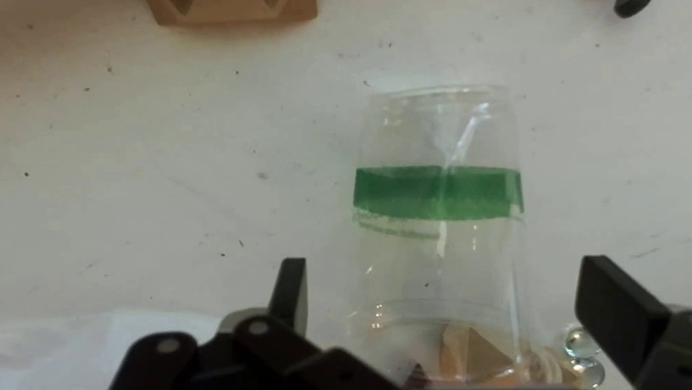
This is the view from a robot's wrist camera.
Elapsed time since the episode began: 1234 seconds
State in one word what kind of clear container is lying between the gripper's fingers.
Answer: cup
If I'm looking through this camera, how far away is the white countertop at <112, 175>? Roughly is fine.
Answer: 23 centimeters.
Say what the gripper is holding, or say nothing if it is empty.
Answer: nothing
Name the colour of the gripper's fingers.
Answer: black
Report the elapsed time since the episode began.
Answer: 1234 seconds
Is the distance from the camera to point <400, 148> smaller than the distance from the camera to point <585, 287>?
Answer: No.
